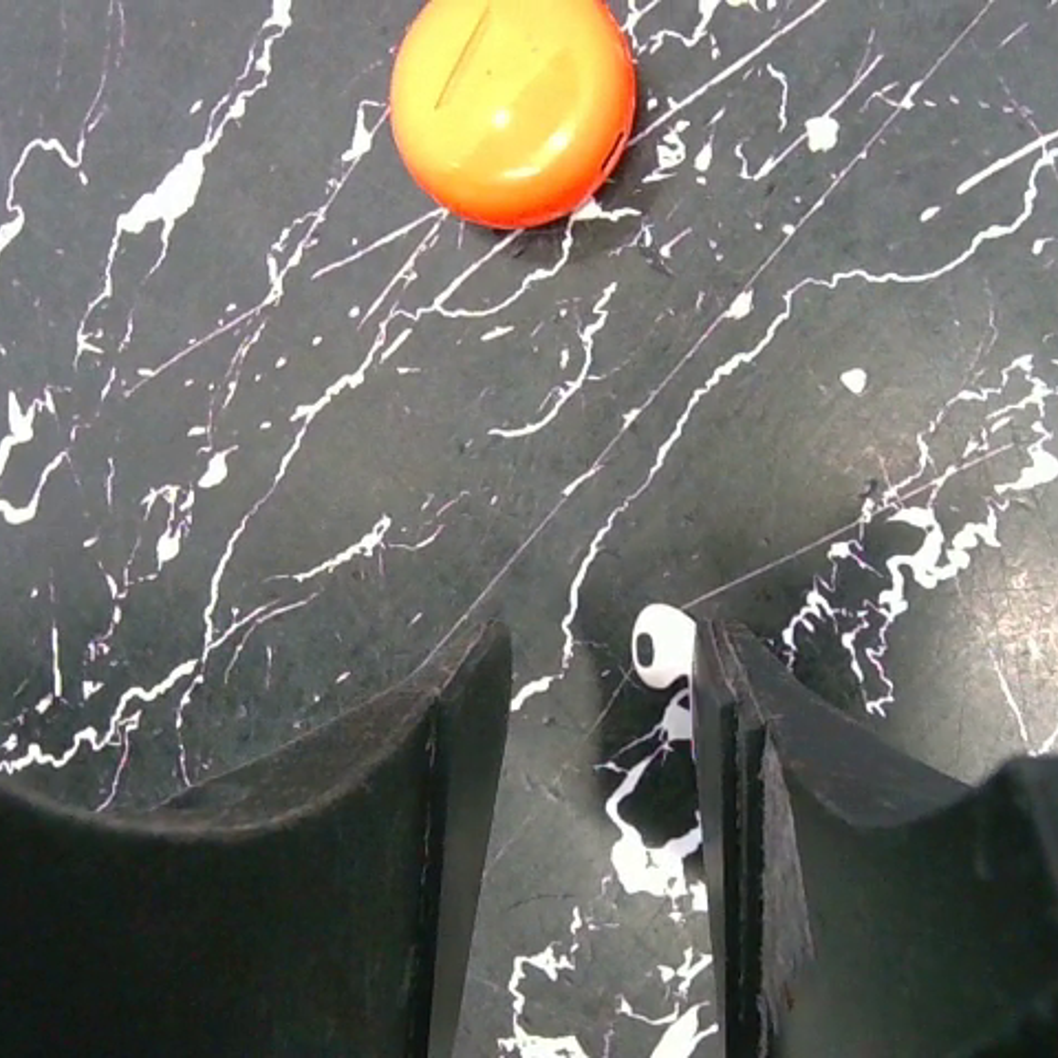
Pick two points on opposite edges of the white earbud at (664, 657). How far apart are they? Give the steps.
True size ≈ 1.7 cm
Opposite edges: (664, 605), (664, 688)
Size in pixels = 688 - 605 = 83 px
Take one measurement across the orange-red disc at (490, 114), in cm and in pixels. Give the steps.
True size ≈ 4.7 cm
Opposite edges: (391, 114), (631, 114)
Size in pixels = 631 - 391 = 240 px
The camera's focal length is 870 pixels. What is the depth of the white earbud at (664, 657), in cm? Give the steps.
Distance = focal length · true size / size in pixels = 870 · 1.7 / 83 = 17.8 cm
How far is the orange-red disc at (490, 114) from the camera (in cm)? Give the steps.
Distance = focal length · true size / size in pixels = 870 · 4.7 / 240 = 17.0 cm
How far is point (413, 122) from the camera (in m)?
0.167
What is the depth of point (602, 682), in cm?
17.6
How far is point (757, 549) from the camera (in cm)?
16.9
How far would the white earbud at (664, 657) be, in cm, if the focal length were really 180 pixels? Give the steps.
Distance = focal length · true size / size in pixels = 180 · 1.7 / 83 = 3.7 cm
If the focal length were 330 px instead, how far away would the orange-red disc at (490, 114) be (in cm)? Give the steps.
Distance = focal length · true size / size in pixels = 330 · 4.7 / 240 = 6.5 cm
